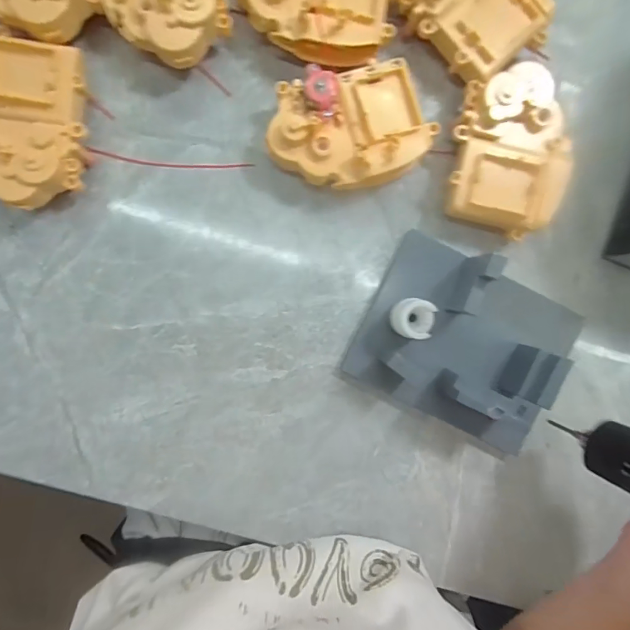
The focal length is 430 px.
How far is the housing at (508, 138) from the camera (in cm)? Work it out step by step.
Endpoints: (515, 62), (515, 239)
Actual span ~ 11.6 cm
Span in pixels = 239 - 62 = 177 px
Distance from the camera = focal length * actual span / span in pixels = 430 * 11.6 / 177 = 28.2 cm
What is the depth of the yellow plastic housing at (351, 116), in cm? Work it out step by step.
Endpoints: (267, 126), (439, 126)
Actual span ~ 11.1 cm
Span in pixels = 439 - 267 = 172 px
Distance from the camera = focal length * actual span / span in pixels = 430 * 11.1 / 172 = 27.8 cm
